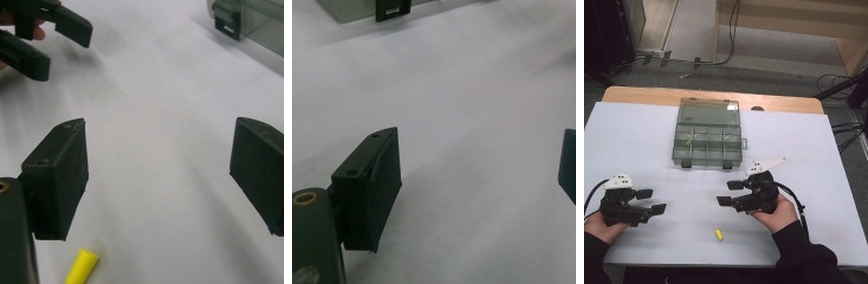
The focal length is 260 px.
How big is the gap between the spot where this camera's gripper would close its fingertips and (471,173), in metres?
0.03

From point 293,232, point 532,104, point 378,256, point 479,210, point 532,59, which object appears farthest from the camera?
point 532,59

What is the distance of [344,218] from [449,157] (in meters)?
0.08

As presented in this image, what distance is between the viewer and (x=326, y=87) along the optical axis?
0.14 meters

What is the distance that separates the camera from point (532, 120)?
0.573 ft

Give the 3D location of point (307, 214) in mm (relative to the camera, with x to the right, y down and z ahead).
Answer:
(-30, 17, 63)

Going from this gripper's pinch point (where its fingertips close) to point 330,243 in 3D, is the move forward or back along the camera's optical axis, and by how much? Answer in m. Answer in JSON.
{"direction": "back", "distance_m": 0.059}

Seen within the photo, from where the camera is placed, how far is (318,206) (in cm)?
6.5

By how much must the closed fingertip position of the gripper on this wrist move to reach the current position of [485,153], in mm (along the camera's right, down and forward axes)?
(11, 0, 38)

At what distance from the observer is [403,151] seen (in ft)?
0.45

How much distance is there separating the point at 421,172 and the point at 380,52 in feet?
0.28

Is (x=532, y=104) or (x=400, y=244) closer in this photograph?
(x=400, y=244)

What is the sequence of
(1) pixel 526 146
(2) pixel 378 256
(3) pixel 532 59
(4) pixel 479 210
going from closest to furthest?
(2) pixel 378 256, (4) pixel 479 210, (1) pixel 526 146, (3) pixel 532 59

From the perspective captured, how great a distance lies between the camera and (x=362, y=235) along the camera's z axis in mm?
71

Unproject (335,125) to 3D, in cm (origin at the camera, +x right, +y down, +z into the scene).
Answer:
(-5.0, -0.8, 13.3)

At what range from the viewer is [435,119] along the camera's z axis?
15.3 centimetres

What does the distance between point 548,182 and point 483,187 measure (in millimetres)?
44

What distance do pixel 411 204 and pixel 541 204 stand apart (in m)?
0.07

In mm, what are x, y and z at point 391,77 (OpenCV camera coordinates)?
(-26, -40, 160)

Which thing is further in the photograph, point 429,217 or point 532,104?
point 532,104

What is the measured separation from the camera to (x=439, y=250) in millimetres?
115

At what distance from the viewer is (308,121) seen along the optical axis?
13.1 cm

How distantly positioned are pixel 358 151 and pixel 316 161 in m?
0.05

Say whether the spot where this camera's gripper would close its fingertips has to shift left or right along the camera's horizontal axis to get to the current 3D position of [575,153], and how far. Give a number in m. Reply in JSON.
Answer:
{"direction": "right", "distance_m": 0.027}

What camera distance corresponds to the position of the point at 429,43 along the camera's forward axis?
0.612 feet

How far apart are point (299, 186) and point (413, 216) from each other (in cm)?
5.1

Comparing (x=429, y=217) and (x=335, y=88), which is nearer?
(x=429, y=217)
